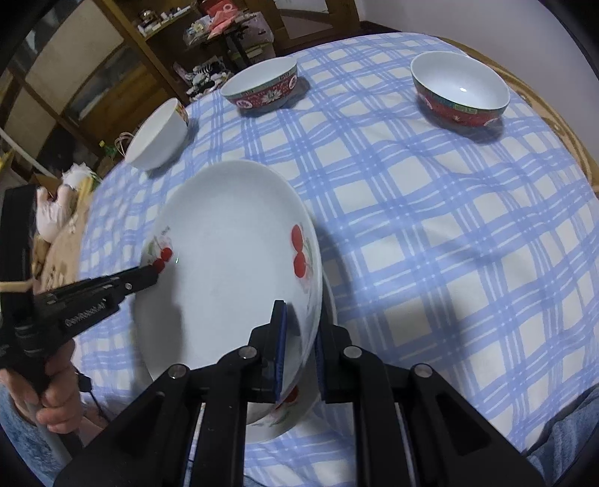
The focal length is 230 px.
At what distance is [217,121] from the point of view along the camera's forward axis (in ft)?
0.998

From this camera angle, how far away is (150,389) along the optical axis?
0.175ft

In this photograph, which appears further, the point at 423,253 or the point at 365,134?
the point at 365,134

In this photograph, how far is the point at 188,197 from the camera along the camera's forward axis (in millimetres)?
184

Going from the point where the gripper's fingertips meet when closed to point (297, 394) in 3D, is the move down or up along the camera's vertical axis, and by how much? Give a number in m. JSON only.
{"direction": "down", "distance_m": 0.053}

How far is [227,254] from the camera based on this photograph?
0.567 ft

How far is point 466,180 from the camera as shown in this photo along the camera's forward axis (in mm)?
147

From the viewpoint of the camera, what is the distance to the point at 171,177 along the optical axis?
0.294m

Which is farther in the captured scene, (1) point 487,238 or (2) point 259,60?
(2) point 259,60

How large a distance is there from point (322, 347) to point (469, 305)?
0.397 feet

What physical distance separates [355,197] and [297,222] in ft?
0.235

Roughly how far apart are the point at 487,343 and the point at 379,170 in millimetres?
164

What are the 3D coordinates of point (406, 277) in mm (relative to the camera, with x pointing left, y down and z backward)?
(-77, 20, -153)

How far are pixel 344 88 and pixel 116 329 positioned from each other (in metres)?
0.448

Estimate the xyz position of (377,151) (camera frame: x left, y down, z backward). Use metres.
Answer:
(-0.071, -0.087, -0.185)

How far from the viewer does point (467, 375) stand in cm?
11.1

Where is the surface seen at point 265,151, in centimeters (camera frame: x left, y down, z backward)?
(3.6, -10.5, -23.5)

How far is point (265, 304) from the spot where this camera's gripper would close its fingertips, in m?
0.027

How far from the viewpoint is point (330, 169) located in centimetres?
19.8

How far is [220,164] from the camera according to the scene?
167mm

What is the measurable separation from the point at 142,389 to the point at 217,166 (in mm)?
263

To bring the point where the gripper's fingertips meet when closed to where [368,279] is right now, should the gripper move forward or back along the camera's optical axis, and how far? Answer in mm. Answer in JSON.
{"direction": "forward", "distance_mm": 33}

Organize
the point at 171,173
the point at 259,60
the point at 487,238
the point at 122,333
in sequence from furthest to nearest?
the point at 259,60
the point at 171,173
the point at 122,333
the point at 487,238

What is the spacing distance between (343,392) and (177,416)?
53 millimetres

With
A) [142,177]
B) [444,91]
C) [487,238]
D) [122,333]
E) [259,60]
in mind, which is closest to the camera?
[487,238]

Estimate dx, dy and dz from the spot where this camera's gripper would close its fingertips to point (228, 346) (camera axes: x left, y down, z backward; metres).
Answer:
(0.051, 0.033, -0.020)

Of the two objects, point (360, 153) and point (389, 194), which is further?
point (360, 153)
